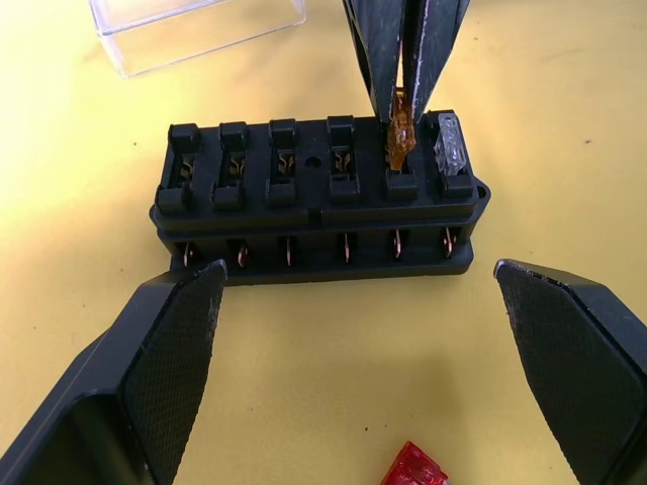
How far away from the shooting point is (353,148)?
126 millimetres

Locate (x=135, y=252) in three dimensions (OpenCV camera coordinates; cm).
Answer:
(-7.0, 0.4, 14.7)

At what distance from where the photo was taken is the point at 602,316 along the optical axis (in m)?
0.067

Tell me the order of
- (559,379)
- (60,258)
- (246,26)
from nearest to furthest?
(559,379) → (60,258) → (246,26)

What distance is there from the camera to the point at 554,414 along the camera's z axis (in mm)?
76

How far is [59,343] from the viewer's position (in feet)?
0.429

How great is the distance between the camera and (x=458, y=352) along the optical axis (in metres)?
0.124

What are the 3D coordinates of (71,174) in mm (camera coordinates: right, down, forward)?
(-104, -28, 163)

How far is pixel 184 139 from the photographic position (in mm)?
128

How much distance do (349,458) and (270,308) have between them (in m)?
0.052

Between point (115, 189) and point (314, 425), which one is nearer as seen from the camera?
point (314, 425)

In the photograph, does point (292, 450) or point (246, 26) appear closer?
point (292, 450)

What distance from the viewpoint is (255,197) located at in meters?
0.121

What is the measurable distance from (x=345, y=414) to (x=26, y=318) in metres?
0.113

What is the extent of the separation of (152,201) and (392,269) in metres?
0.097

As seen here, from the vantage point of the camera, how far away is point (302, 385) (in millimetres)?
122

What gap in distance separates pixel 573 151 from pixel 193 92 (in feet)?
0.540

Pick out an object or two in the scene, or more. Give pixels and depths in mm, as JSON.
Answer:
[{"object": "amber fuse", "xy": [399, 140], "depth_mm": 111}, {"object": "grey fuse", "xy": [451, 154], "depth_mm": 117}]
